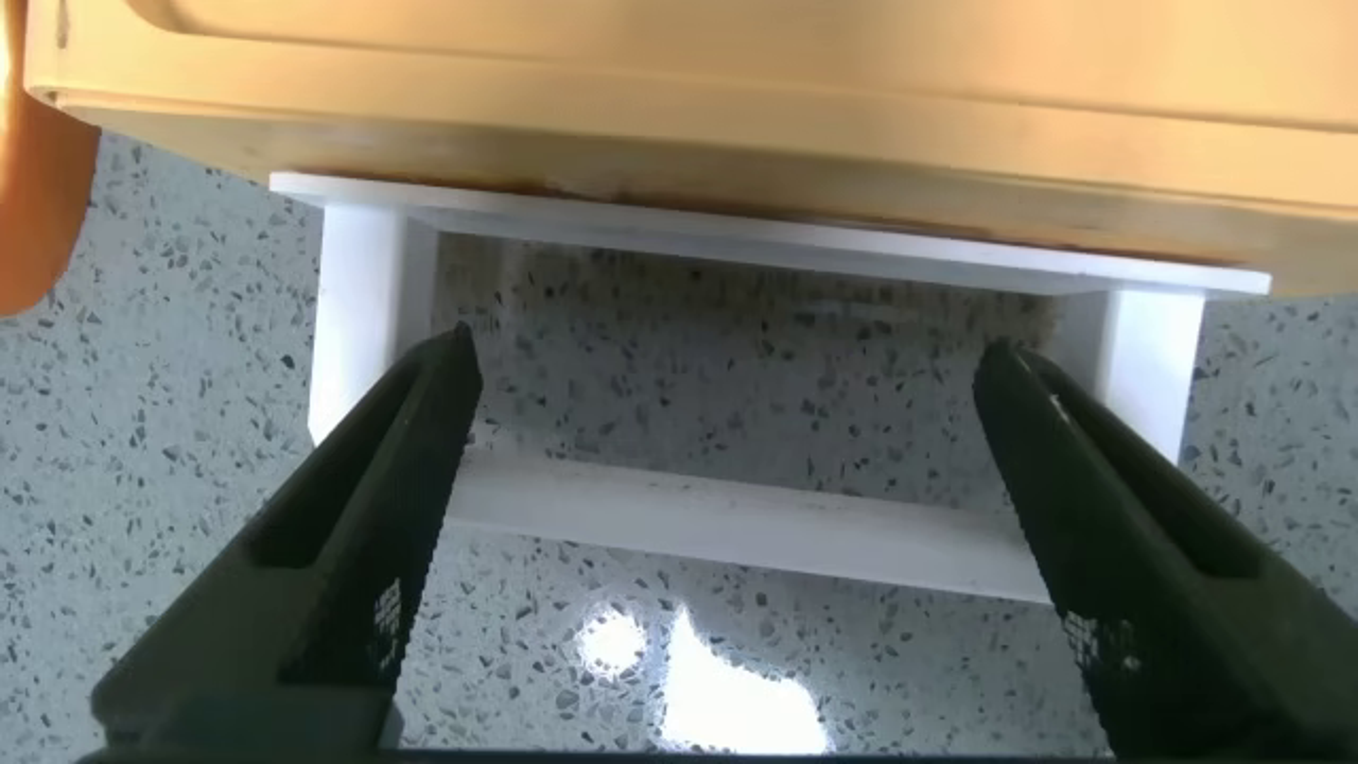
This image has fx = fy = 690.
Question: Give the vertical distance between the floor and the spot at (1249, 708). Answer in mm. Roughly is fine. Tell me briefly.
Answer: It's 92 mm up.

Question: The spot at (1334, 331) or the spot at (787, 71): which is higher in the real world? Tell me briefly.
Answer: It's the spot at (787, 71).

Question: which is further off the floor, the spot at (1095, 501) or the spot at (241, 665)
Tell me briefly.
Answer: The spot at (241, 665) is higher.

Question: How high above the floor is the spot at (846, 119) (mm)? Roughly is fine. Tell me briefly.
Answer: Its height is 78 mm.

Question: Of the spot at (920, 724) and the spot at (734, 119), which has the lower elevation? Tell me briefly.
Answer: It's the spot at (920, 724).

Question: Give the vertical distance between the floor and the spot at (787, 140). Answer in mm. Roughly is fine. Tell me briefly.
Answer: It's 78 mm up.

